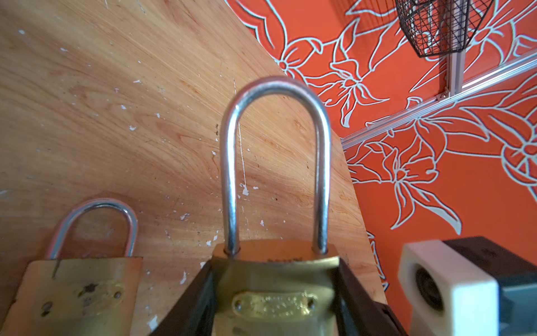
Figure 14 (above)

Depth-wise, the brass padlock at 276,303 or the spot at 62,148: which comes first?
brass padlock at 276,303
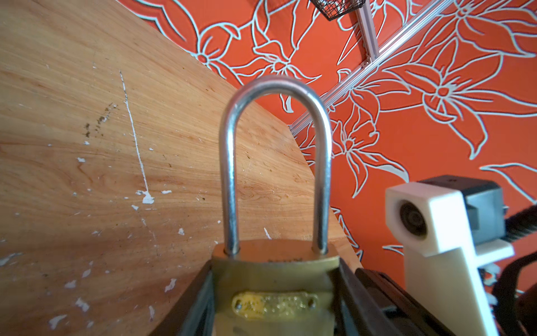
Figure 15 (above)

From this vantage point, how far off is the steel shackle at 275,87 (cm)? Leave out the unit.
7.1
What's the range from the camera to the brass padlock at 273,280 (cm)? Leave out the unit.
7.7
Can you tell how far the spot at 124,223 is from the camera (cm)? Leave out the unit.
15.6
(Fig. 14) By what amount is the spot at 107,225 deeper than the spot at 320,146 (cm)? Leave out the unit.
4.7
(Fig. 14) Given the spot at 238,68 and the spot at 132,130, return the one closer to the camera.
spot at 132,130
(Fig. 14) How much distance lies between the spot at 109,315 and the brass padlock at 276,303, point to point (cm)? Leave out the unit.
9.7
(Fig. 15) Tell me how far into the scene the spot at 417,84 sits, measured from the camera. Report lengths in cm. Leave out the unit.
61.4
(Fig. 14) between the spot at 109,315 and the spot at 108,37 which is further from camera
spot at 108,37
